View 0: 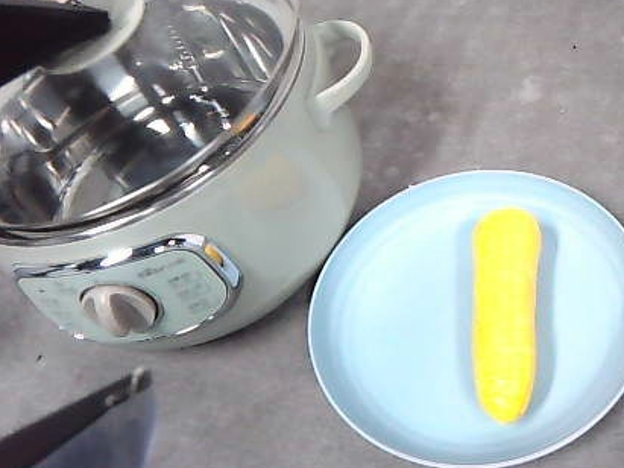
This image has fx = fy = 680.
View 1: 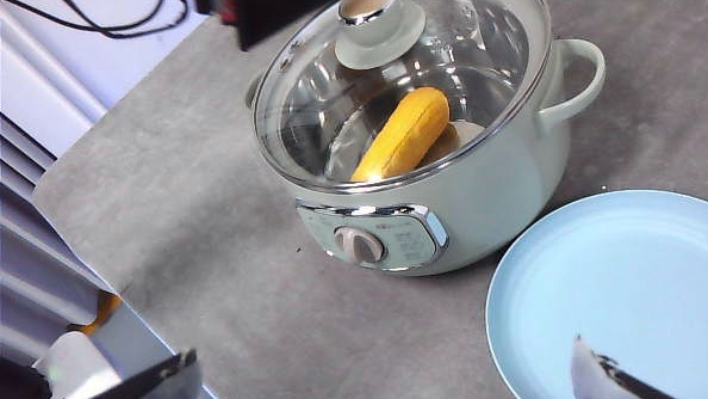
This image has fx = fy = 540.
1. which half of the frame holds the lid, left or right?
Right.
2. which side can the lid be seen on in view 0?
Left.
